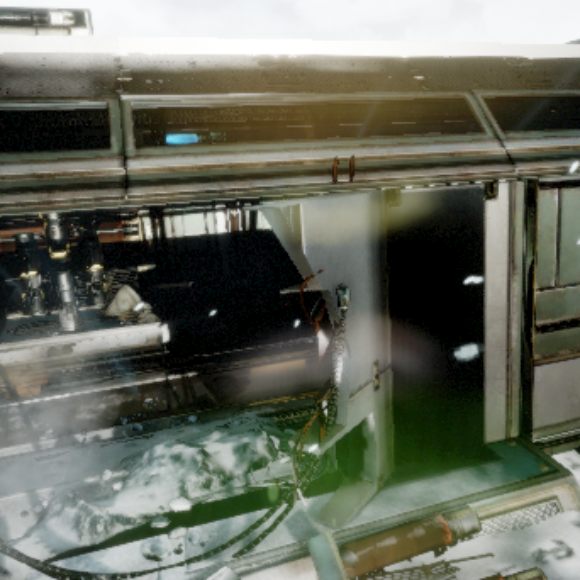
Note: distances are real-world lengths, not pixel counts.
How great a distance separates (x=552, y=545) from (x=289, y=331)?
7321mm

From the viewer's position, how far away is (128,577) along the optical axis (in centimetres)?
426

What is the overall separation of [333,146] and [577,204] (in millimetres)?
2429

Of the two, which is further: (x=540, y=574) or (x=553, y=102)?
(x=553, y=102)

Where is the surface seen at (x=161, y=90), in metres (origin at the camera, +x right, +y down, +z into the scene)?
(-1.38, -2.21, 6.09)

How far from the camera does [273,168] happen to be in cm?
474

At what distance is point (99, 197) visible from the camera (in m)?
4.35

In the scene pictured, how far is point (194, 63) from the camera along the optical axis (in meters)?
6.61

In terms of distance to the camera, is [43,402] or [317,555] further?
[43,402]

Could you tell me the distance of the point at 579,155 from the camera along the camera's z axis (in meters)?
5.37

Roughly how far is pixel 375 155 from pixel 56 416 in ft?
20.0

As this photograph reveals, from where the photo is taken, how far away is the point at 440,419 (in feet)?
17.4

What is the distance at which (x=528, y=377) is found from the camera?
5.38 meters

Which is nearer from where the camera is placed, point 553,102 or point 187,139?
point 553,102

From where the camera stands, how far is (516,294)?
17.1 ft

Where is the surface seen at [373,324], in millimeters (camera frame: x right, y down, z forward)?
(738, 290, 4599)

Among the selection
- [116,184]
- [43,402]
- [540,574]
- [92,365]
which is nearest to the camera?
[540,574]

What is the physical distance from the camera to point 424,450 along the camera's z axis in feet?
17.5

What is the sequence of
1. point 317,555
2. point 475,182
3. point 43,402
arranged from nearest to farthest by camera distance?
point 317,555 → point 475,182 → point 43,402

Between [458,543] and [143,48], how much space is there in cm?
638

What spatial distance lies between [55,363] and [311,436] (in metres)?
7.47

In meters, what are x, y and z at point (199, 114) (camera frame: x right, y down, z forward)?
(-1.47, -2.96, 9.21)

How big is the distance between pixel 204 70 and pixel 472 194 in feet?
11.6
